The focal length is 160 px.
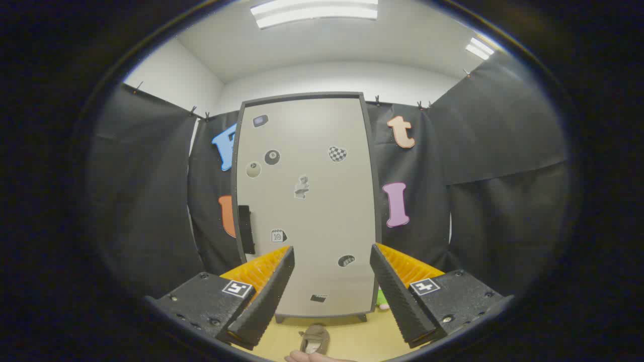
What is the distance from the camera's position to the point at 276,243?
15.50 inches

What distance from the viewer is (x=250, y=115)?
0.445 metres

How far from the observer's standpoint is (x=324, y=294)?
0.371 metres

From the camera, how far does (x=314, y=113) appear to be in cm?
44.4

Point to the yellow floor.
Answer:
(362, 334)

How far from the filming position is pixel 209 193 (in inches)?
34.02

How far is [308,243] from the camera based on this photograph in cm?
39.5

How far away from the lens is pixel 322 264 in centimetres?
38.6

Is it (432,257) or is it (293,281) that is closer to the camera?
(293,281)

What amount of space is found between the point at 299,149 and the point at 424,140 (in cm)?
89.8

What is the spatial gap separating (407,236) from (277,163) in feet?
2.774

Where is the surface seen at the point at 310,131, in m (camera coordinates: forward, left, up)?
(0.435, 0.045, 0.164)

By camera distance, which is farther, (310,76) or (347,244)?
(310,76)

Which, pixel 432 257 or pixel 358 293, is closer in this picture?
pixel 358 293

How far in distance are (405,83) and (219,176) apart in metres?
1.844

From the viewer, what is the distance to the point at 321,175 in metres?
0.418

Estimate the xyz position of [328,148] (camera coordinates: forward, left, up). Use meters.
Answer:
(0.428, -0.005, 0.107)

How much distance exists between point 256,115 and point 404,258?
546 mm
